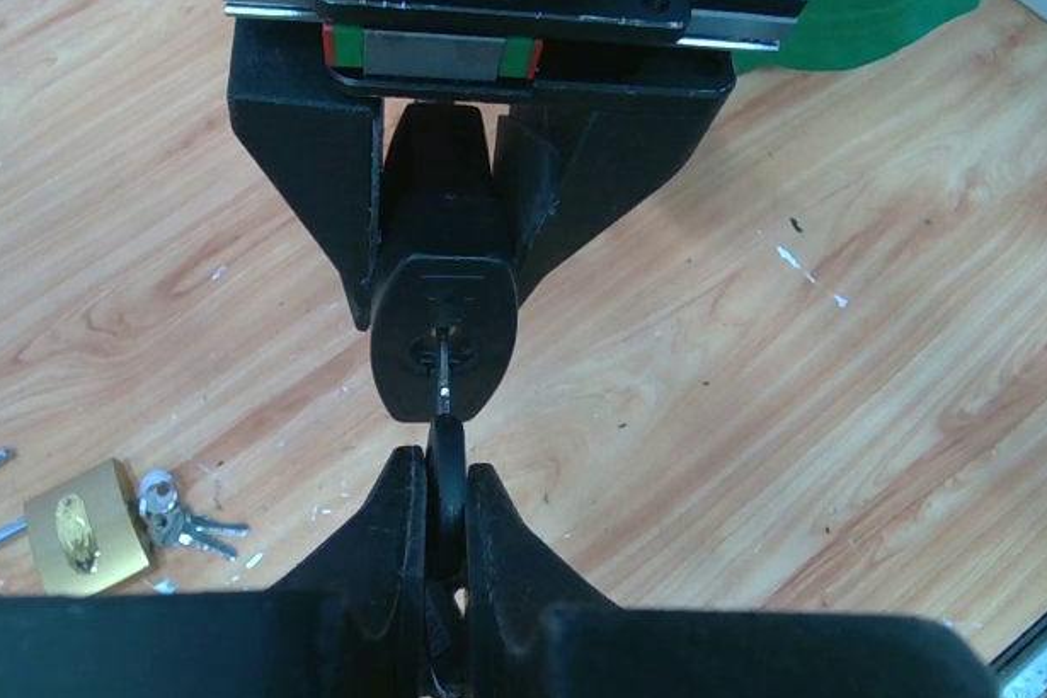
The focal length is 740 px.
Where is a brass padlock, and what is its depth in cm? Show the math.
Location: (85, 540)
Edges: (32, 549), (131, 516)
Apparent size = √((131 - 32)² + (549 - 516)²) = 104 px
Physical size ≈ 4.6 cm
Distance = focal length × physical size / apparent size = 740 × 4.6 / 104 = 32.7 cm
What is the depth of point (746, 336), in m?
0.345
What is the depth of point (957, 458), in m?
0.316
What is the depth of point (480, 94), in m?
0.105
